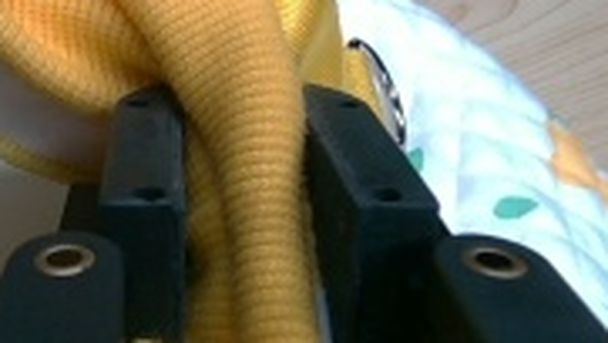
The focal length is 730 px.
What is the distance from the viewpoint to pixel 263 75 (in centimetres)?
9.5

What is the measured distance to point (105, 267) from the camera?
0.068m

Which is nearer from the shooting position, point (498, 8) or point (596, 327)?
point (596, 327)

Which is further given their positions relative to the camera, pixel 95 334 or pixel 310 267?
pixel 310 267

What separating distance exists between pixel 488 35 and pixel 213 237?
27.7cm

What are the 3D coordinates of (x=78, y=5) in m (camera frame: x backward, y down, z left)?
(-0.101, -0.024, 0.033)

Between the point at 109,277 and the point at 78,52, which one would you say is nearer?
the point at 109,277

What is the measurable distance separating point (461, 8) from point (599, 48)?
0.223ft

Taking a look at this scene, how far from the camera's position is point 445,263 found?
0.075m

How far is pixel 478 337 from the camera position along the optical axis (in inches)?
2.60

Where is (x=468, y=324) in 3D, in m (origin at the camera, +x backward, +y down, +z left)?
(-0.068, 0.013, -0.014)

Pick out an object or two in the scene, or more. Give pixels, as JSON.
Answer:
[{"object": "small quilted garment", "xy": [498, 142]}]

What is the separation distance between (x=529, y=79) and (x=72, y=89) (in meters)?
0.271

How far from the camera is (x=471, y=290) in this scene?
0.234ft

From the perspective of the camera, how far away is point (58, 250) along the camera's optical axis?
0.070 metres

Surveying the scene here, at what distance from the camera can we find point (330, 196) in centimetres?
8.7

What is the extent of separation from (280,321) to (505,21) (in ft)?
0.973

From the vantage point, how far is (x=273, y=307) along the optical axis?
8.6cm
